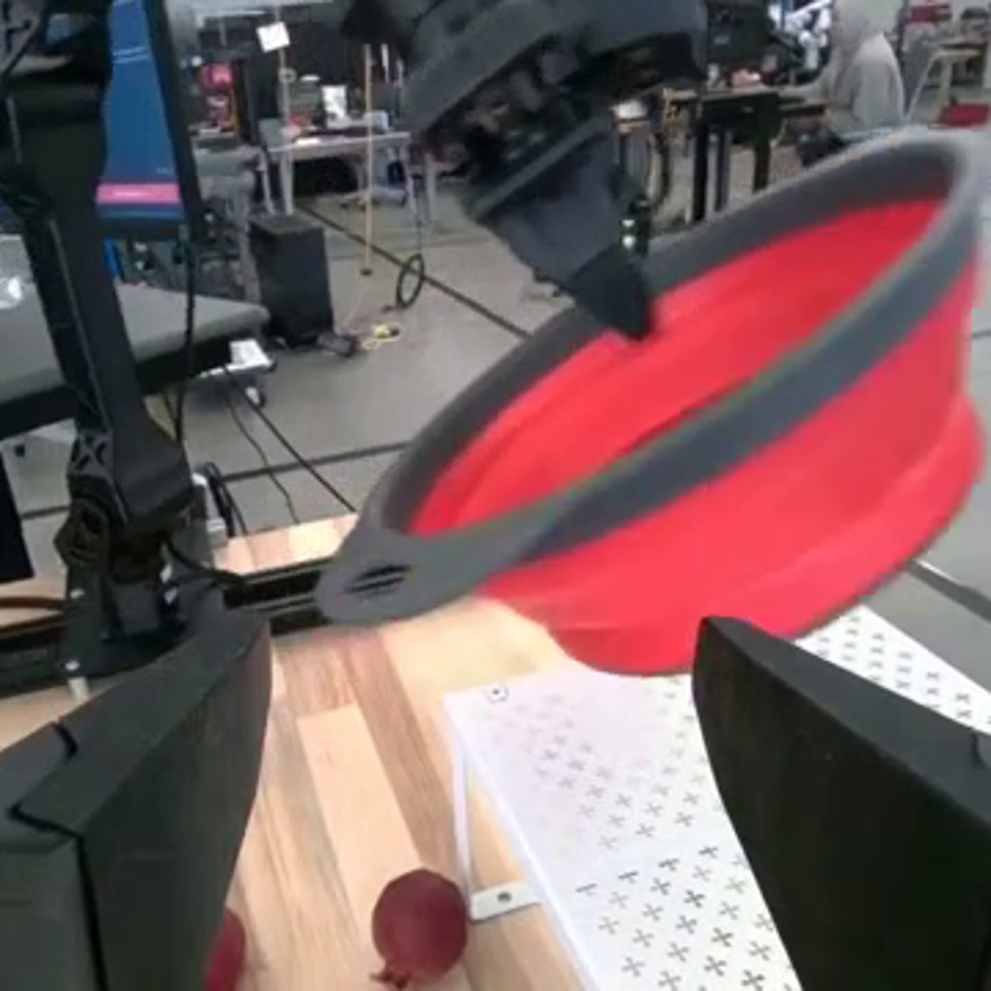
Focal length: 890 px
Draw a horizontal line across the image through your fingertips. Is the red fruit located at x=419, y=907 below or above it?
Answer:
The red fruit located at x=419, y=907 appears below the fingertips in the image.
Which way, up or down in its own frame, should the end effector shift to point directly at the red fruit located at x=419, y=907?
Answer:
It's down.
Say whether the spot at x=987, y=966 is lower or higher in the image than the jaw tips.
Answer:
In the image, the spot at x=987, y=966 appears lower than the jaw tips.
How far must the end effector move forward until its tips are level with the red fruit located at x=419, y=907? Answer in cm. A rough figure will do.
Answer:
Estimated 23 cm.
